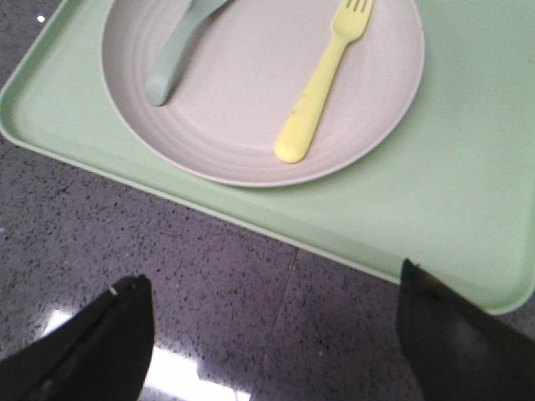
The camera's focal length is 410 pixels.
The pale yellow fork at 352,17, when compared with the plate at 253,58 in the photo, sits on the right.
The vertical direction in the image that takes the gripper away from the plate at 253,58 is down.
